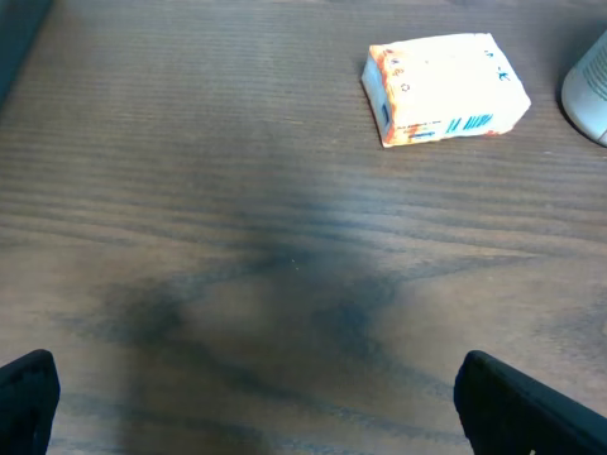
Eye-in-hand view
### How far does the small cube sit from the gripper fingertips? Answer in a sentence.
The small cube sits 18.5 cm from the gripper's fingertips.

